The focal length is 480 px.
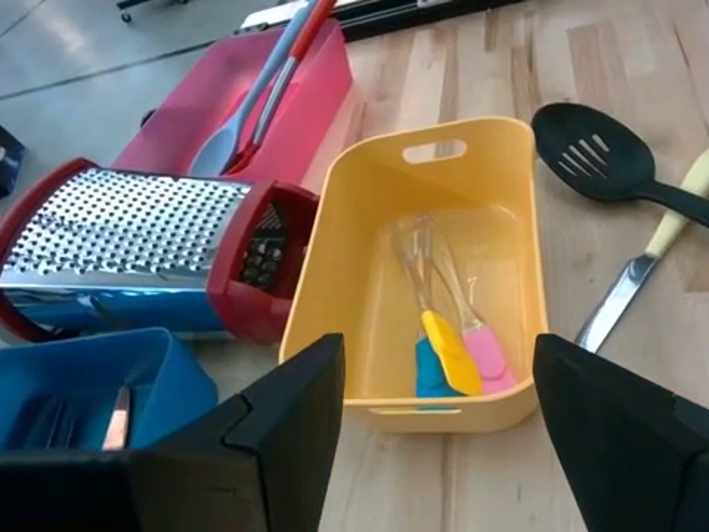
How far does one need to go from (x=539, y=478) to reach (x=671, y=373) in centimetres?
9.6

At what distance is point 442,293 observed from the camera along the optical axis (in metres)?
0.34

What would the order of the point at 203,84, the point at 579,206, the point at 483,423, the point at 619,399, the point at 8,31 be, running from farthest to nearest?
the point at 8,31, the point at 203,84, the point at 579,206, the point at 483,423, the point at 619,399

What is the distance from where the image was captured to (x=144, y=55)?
10.711ft

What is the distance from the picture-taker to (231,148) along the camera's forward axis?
20.13 inches

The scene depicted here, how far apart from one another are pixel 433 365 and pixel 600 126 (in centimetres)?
23.8

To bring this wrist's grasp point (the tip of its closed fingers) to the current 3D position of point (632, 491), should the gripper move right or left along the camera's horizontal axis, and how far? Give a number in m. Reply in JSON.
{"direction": "right", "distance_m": 0.021}

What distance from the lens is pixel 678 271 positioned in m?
0.29

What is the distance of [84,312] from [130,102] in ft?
9.61

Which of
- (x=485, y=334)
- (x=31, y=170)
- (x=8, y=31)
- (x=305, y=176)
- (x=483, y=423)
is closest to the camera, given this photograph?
(x=483, y=423)

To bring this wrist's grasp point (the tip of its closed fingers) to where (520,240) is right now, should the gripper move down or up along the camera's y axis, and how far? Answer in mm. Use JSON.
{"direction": "up", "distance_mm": 39}

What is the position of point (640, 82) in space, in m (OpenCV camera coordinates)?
(0.253, -0.163, 0.401)

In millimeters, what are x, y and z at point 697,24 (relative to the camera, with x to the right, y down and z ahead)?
(321, -227, 418)

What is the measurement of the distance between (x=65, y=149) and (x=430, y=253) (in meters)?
3.03

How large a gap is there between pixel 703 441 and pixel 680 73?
45.3 centimetres

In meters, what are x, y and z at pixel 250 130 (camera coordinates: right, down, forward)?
(-0.123, -0.162, 0.586)

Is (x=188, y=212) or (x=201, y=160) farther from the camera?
(x=201, y=160)

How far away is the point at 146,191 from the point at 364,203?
167 millimetres

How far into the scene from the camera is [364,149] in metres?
0.36

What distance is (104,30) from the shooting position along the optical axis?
3.84m

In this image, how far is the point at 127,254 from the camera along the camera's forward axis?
1.132 ft

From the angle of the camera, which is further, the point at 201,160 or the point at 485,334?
the point at 201,160

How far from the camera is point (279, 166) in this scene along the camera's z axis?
0.45 m

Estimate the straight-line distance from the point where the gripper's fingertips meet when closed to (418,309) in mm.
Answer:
232

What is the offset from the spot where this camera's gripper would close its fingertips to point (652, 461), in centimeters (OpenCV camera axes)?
(2.1, 0.7, -4.7)

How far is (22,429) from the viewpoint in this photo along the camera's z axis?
397 mm

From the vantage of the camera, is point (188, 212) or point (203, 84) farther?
point (203, 84)
